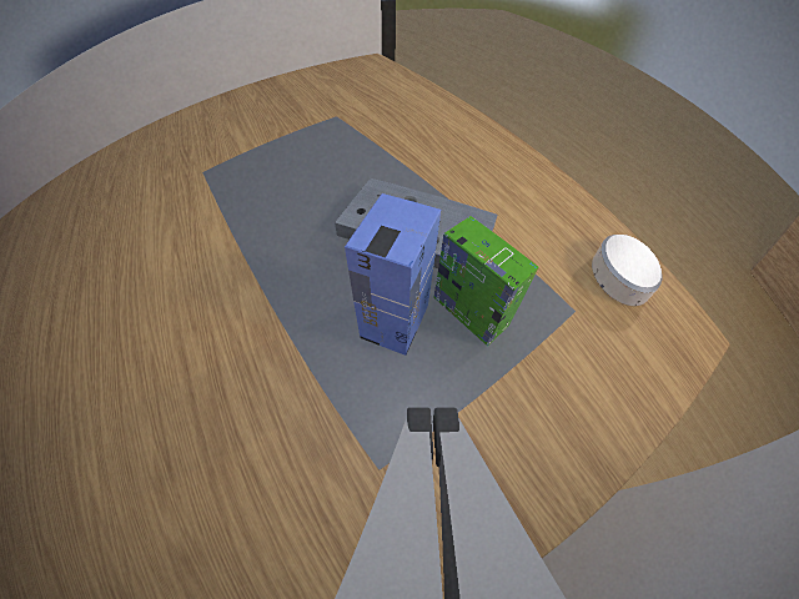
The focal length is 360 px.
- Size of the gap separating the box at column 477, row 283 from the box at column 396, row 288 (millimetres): 11 millimeters
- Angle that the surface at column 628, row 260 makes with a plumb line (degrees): 90°
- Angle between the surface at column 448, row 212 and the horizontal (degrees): 0°
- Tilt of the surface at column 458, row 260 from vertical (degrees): 0°
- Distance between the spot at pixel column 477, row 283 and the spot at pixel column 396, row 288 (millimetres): 76 millimeters
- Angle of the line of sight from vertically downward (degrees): 34°
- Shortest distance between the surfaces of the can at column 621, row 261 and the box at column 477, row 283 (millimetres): 128 millimeters
